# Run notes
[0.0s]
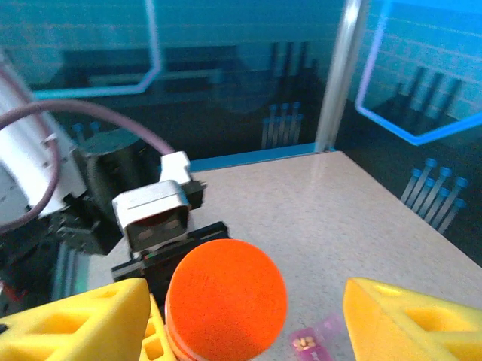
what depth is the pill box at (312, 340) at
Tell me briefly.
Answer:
Approximately 16.7 inches.
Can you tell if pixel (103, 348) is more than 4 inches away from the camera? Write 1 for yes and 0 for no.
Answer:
0
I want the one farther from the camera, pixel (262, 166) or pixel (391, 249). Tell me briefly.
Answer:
It's pixel (262, 166).
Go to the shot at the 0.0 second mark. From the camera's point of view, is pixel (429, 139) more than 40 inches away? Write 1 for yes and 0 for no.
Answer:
0
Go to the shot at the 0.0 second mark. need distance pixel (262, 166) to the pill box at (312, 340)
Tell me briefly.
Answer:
They're about 19.0 inches apart.
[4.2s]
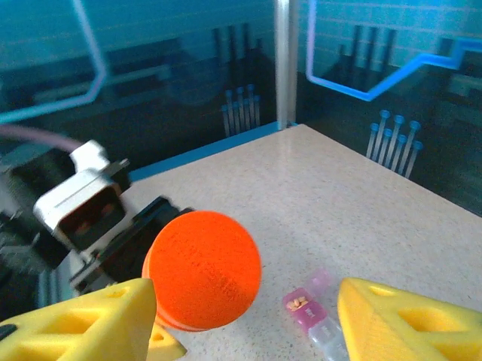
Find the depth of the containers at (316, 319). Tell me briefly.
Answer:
Its depth is about 15.7 inches.
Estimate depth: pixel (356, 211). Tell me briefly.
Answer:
Looks like 23.5 inches.
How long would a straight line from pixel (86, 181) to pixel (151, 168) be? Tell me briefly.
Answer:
They're about 25.3 inches apart.
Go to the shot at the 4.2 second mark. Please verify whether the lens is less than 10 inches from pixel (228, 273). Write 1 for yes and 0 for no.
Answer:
1
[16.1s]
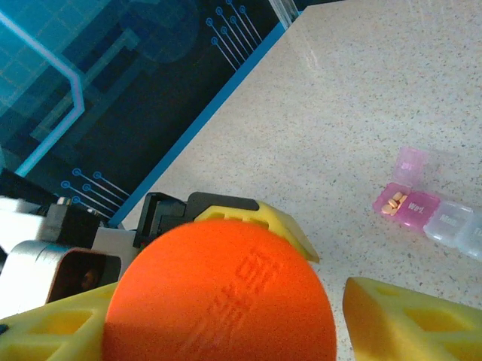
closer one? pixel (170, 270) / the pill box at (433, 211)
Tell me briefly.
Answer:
The nearer one is pixel (170, 270).
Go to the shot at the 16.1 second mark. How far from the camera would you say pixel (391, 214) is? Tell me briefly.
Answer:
It's 12.3 inches away.
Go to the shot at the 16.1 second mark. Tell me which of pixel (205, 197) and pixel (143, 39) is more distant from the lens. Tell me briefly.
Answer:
pixel (143, 39)
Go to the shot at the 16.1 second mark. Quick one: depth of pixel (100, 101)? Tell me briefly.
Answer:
Depth: 24.8 inches.
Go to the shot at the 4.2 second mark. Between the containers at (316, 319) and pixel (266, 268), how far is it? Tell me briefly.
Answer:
They're about 4.9 inches apart.
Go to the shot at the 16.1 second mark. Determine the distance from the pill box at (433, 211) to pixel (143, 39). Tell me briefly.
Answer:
Estimated: 24.9 inches.
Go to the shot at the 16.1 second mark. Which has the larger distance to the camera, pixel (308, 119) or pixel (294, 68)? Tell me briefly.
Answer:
The farther one is pixel (294, 68).
